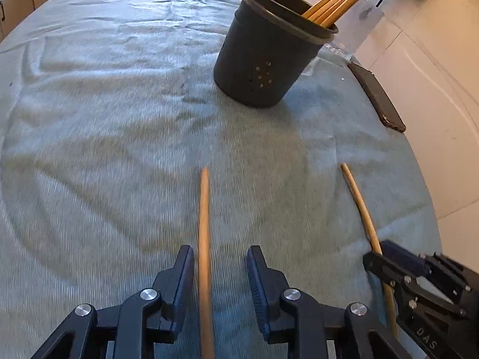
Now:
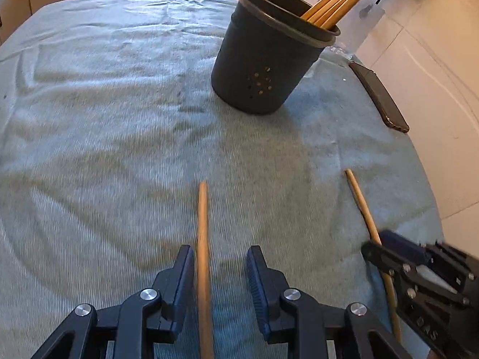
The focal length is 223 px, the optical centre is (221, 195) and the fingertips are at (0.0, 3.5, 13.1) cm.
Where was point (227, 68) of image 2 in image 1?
[229, 63]
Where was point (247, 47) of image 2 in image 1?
[250, 43]
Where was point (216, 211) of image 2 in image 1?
[217, 197]
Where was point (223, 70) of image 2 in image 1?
[226, 65]
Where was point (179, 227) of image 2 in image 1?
[180, 210]
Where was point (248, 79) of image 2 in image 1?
[249, 73]
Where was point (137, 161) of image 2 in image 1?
[141, 147]
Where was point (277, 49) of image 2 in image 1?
[278, 45]
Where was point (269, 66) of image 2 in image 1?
[270, 61]
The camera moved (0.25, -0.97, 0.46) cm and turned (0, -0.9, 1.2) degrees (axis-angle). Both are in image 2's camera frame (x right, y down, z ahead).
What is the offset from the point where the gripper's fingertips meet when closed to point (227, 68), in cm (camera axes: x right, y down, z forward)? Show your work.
Match in image 1: (229, 63)
Lens distortion: too large to triangulate
Depth by eye ~ 15.8 cm
Right of the camera ~ 0.5 cm
Down from the camera ~ -10.2 cm
Offset = (right, down, depth) - fingertips = (0.5, -10.2, 15.8) - (0.0, 3.5, 13.1) = (0.5, -13.7, 2.7) cm
If I closed now, would that point be between the fingertips? no
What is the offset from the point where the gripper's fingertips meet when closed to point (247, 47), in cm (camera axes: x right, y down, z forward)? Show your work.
Match in image 1: (250, 43)
Lens distortion: too large to triangulate
Depth by eye ~ 13.1 cm
Right of the camera ~ 1.9 cm
Down from the camera ~ -10.4 cm
Offset = (right, down, depth) - fingertips = (1.9, -10.4, 13.1) - (0.0, 3.5, 13.1) = (1.9, -13.9, 0.0) cm
If I closed now, would that point be between the fingertips? no
